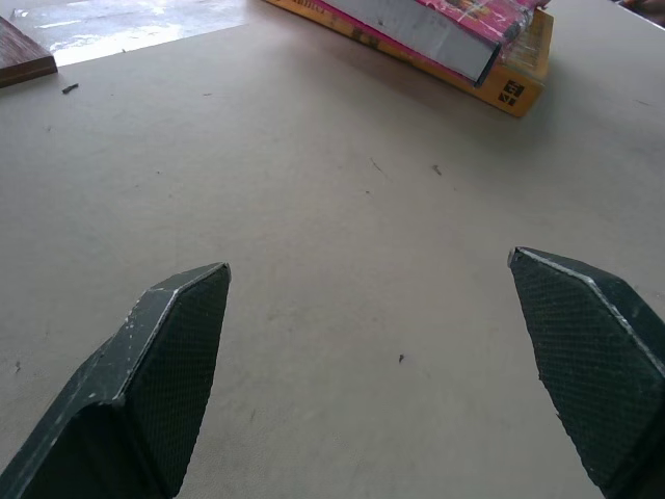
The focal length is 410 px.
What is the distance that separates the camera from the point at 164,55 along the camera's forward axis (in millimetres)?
245

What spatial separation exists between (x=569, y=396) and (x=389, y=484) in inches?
2.89

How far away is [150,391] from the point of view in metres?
0.063

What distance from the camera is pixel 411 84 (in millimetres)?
298

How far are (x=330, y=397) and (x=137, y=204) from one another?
0.365ft

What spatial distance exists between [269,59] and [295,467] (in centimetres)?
24.7

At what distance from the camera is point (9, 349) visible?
12.3 centimetres

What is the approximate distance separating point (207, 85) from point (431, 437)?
0.708ft

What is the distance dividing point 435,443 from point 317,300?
0.218ft

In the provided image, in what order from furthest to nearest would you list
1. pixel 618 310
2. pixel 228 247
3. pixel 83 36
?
pixel 83 36 → pixel 228 247 → pixel 618 310

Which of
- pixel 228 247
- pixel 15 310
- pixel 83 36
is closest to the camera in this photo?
pixel 15 310

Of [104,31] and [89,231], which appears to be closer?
[89,231]

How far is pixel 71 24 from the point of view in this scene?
24.4 centimetres

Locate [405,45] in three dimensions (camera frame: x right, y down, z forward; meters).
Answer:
(0.048, -0.134, 0.265)

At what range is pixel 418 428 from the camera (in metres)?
0.141

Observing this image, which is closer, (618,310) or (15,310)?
(618,310)

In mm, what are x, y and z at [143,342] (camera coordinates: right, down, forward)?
(-30, 14, 64)

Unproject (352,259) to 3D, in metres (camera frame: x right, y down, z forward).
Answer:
(0.009, 0.004, 0.182)

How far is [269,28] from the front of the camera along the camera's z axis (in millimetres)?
296

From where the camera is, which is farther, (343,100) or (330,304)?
(343,100)

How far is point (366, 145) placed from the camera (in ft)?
0.783

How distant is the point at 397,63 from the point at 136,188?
0.737 feet

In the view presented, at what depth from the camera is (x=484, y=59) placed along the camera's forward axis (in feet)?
0.818
